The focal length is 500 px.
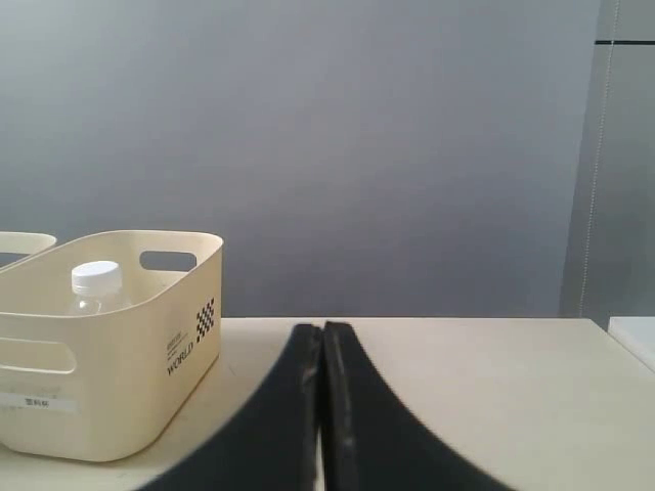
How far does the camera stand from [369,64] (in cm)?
86.1

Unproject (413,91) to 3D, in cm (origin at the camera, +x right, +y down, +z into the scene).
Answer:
(15.2, -22.9, 87.2)

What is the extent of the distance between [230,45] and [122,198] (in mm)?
350

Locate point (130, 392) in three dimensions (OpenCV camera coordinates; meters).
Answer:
(-0.161, 0.139, 0.419)

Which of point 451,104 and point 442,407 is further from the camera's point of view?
point 451,104

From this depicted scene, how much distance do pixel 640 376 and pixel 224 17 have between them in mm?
781

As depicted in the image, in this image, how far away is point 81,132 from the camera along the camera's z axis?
0.920m

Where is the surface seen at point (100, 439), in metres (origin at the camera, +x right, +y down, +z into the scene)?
(-0.186, 0.178, 0.420)

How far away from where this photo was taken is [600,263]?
951 mm

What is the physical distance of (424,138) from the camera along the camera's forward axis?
894 millimetres

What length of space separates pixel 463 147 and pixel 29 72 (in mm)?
777

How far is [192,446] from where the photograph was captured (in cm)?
45.4

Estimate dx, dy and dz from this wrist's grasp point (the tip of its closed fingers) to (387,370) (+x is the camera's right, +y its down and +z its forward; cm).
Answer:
(7.0, 13.3, 44.9)

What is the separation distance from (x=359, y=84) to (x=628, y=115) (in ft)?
1.535

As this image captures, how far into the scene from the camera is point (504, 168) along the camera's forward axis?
2.968ft

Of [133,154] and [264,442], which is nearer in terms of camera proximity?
[264,442]

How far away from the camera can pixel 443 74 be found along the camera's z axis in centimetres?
86.3

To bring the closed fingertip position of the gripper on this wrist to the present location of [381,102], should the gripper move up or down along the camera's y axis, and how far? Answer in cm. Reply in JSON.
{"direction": "up", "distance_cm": 24.3}

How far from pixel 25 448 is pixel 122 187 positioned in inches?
22.99

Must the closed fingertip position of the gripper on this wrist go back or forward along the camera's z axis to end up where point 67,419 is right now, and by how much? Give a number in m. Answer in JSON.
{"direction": "forward", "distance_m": 0.295}

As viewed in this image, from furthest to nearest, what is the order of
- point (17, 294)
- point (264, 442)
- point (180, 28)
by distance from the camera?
point (180, 28), point (17, 294), point (264, 442)

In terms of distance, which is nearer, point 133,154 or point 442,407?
point 442,407

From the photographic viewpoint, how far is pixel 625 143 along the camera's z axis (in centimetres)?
89.3

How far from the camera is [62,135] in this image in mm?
924

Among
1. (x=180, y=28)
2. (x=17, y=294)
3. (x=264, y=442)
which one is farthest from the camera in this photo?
(x=180, y=28)

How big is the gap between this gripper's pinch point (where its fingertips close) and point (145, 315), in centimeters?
33.0

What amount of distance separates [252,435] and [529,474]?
427mm
